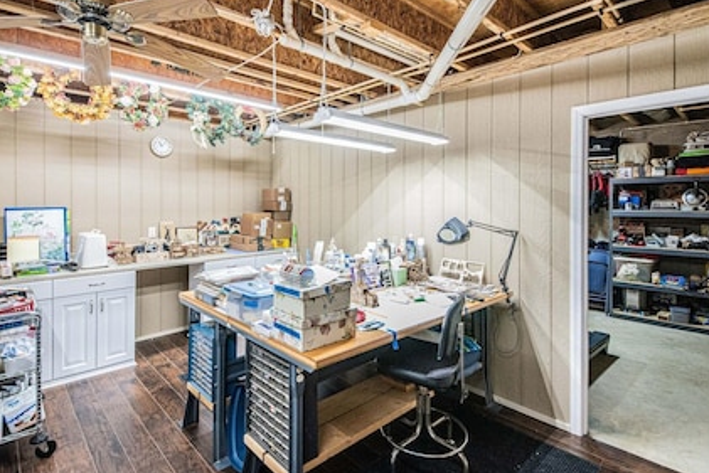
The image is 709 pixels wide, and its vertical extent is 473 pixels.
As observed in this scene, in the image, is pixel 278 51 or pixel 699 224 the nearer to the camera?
pixel 278 51

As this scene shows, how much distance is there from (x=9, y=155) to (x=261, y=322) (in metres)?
3.40

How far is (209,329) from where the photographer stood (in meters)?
2.57

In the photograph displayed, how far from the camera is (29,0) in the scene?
6.64 feet

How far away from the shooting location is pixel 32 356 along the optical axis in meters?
2.44

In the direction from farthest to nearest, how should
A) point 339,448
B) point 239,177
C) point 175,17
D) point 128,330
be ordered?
point 239,177 > point 128,330 > point 339,448 > point 175,17

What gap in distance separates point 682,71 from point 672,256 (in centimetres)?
442

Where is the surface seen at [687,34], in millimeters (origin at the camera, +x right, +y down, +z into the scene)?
(1957, -1218, 2366)

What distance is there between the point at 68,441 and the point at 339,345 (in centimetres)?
213

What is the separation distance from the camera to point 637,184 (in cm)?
586

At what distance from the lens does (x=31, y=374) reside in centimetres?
253

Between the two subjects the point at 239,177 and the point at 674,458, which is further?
the point at 239,177

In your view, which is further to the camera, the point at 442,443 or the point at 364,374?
the point at 364,374

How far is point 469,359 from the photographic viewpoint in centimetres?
255

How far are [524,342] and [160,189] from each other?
419cm

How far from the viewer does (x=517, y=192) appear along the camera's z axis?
3.16 metres

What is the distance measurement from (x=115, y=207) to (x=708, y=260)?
7588 mm

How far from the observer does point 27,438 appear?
2.62m

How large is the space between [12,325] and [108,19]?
212 centimetres

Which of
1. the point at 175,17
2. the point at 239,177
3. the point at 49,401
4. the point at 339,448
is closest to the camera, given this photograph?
the point at 175,17

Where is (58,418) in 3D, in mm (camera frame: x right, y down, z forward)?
(-2241, 1343, 2867)

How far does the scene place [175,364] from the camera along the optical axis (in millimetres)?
3879

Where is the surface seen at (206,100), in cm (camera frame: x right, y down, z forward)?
(-155, -142, 374)
